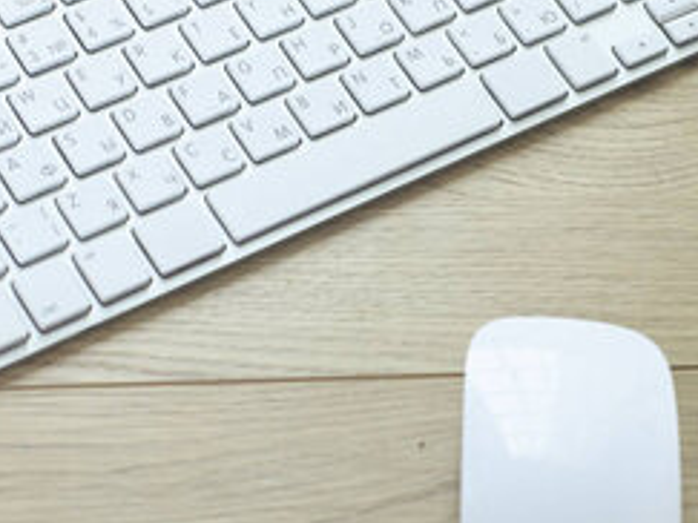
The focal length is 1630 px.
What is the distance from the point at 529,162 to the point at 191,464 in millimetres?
203

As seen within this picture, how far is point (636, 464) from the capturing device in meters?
0.59

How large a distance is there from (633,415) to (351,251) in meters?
0.15

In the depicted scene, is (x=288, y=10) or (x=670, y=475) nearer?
(x=670, y=475)

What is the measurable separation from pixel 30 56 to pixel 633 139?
0.27 metres

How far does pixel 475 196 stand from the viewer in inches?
27.8

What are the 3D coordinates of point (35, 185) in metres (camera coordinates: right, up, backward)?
(-0.13, 0.03, -0.67)

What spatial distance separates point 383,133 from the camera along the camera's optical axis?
70cm

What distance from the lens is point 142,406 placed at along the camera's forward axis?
65cm

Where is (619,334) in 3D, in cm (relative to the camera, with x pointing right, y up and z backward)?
(11, -3, -63)

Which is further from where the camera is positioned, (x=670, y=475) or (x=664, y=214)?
(x=664, y=214)

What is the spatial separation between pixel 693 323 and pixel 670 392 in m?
0.07

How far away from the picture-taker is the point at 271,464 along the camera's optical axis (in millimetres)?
637

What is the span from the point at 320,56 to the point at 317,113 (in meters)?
0.03

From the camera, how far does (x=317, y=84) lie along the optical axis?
2.33ft

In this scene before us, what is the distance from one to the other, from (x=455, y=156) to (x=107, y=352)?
17 centimetres

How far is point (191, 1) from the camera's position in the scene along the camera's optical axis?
0.73 meters

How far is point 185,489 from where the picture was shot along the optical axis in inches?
24.8

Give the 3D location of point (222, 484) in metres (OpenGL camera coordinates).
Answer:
(-0.05, -0.09, -0.63)

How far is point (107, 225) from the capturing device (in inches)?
26.3
